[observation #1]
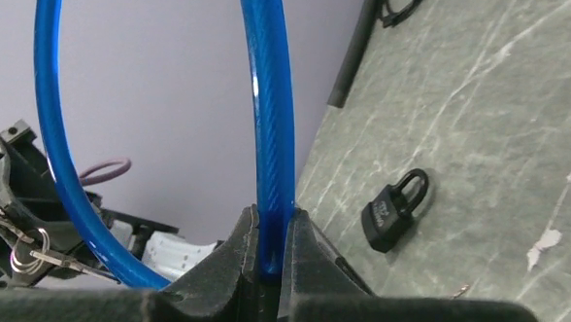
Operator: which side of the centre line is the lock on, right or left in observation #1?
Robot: right
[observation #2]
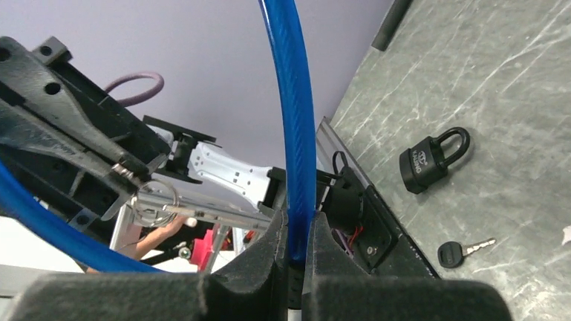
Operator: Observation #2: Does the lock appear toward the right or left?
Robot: right
